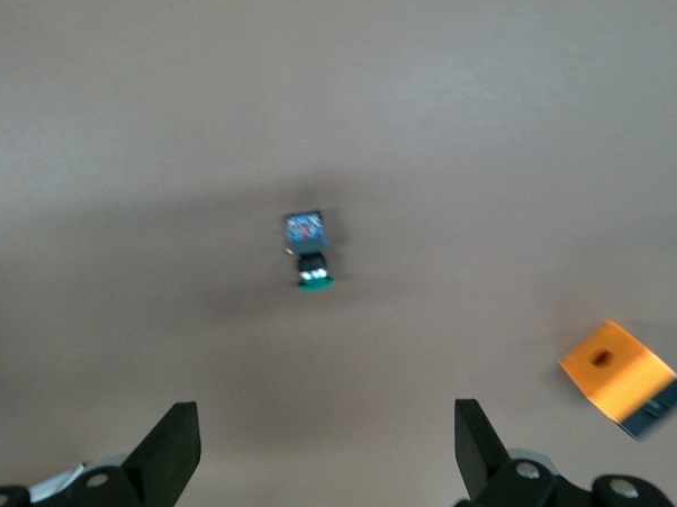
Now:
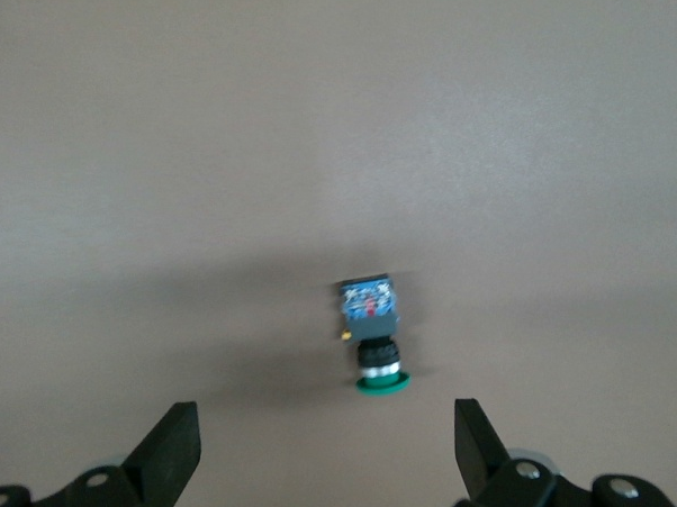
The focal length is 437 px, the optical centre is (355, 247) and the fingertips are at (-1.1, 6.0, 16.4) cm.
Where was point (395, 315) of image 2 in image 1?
[324, 238]
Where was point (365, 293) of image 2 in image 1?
[302, 224]
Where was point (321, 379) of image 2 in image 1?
[272, 280]
